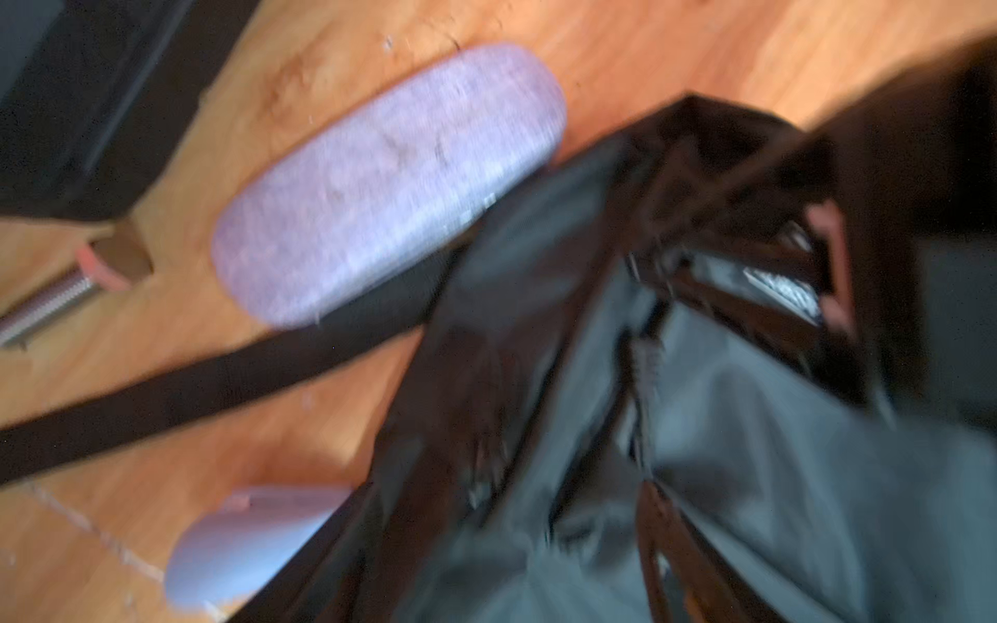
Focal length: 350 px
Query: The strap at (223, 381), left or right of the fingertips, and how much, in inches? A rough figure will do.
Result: left by 5 in
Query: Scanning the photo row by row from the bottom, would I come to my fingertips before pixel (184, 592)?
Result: no
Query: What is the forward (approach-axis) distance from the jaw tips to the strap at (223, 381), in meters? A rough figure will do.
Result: 0.07 m
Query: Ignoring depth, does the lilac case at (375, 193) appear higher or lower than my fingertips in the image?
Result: higher
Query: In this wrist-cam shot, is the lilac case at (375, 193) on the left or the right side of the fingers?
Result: left
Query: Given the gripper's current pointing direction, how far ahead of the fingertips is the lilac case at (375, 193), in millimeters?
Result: 80 mm
